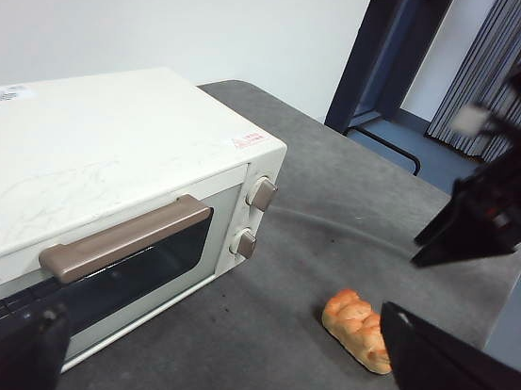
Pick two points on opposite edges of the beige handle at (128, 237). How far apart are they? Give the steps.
Real size ≈ 13.3 cm
Edge pixels: (48, 269), (208, 207)
Size in the image = √((208 − 48)² + (269 − 207)²) = 172 px
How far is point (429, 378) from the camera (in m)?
0.094
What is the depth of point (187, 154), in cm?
39.2
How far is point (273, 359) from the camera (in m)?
0.489
